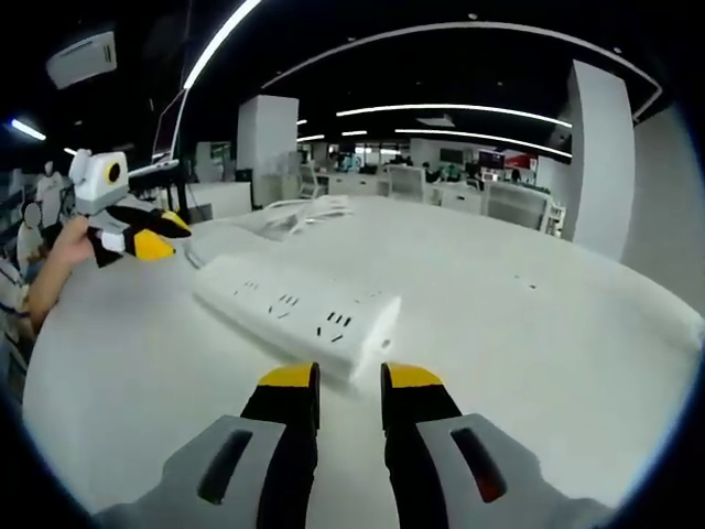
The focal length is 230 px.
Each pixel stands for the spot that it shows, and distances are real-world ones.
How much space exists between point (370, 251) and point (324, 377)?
0.797ft

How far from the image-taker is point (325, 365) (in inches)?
6.13

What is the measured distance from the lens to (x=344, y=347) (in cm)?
15.0

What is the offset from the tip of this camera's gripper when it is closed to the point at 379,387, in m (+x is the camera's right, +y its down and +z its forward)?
(0.009, 0.030, 0.017)

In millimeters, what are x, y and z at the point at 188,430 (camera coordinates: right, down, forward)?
(-98, 101, 88)

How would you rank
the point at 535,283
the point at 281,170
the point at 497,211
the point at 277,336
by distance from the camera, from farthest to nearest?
the point at 281,170
the point at 497,211
the point at 535,283
the point at 277,336

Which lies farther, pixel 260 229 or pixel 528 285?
pixel 260 229

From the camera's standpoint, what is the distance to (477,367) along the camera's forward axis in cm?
15.6

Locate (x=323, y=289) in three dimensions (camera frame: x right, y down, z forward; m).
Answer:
(-0.023, 0.021, 0.195)

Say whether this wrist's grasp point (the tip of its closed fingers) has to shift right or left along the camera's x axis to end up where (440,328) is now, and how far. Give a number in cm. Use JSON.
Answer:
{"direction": "right", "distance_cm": 7.3}

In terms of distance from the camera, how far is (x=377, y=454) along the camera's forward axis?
9.7cm

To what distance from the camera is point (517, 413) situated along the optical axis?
0.357 ft

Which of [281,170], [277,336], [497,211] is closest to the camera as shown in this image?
[277,336]

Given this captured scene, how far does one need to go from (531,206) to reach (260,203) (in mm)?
4356

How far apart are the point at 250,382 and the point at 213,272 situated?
0.455ft

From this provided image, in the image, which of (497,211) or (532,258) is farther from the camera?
(497,211)

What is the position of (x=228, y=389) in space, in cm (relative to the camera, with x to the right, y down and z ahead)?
(-8.4, 8.6, 12.8)

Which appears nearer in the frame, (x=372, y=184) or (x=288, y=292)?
(x=288, y=292)

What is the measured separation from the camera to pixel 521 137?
339.9 centimetres

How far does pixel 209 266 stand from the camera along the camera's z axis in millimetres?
235

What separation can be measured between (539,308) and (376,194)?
8.244ft

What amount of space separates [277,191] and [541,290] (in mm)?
4630

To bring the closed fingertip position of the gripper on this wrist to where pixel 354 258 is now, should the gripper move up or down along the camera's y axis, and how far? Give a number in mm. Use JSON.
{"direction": "up", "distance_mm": 63}

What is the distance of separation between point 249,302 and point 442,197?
228.4cm

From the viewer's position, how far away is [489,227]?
595mm

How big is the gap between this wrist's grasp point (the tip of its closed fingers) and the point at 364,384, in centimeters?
3.5

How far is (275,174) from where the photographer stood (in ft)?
13.629
